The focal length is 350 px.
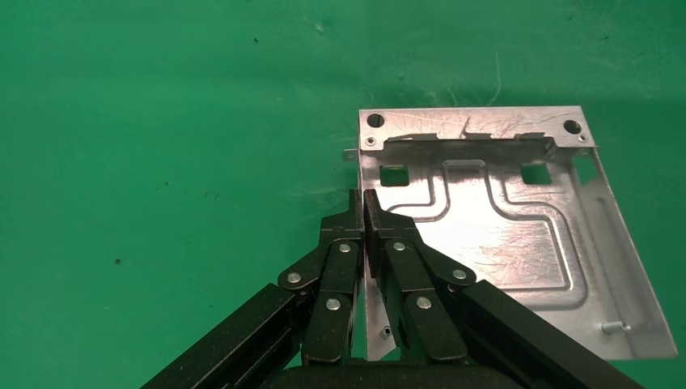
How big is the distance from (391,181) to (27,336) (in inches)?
9.44

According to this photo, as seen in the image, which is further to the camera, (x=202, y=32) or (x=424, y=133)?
(x=202, y=32)

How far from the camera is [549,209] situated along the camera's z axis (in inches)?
6.66

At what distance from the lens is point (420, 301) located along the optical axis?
0.287 feet

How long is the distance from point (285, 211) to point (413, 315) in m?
0.135

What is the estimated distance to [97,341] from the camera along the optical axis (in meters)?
0.212

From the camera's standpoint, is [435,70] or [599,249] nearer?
[599,249]

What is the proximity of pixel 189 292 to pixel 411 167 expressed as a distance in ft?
0.486

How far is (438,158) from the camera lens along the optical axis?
178mm

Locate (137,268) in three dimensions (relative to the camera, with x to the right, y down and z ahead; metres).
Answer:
(-0.126, 0.042, 0.211)

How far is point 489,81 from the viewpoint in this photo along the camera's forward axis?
0.198m

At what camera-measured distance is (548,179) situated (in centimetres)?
17.4

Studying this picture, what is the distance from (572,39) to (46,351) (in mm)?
359

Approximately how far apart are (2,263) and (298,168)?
19.3cm

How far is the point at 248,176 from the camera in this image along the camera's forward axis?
0.680ft

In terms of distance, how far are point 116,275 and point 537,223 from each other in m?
0.237

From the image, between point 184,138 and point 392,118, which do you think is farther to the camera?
point 184,138

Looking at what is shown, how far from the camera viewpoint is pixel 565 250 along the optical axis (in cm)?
16.2

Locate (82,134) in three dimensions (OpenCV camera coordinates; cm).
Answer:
(-16.0, -3.9, 21.3)

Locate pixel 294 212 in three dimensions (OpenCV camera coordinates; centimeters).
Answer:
(-3.0, 0.8, 20.5)

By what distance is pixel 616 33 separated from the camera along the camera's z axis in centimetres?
19.3
